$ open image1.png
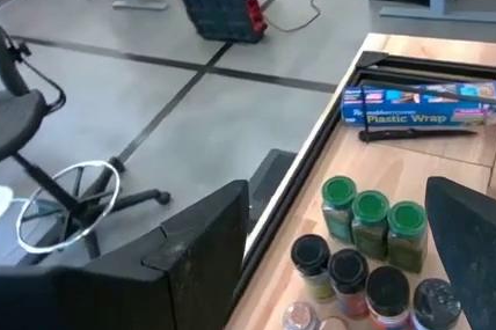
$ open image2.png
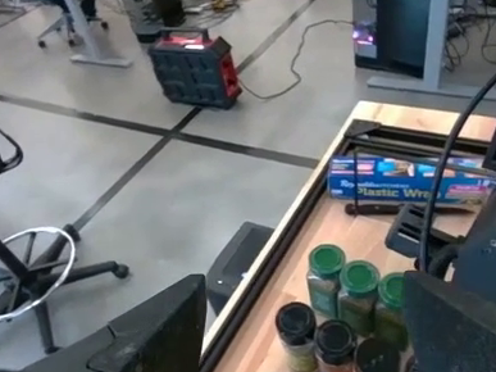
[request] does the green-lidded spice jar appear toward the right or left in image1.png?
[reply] right
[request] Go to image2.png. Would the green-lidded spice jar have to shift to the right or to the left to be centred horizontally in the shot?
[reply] left
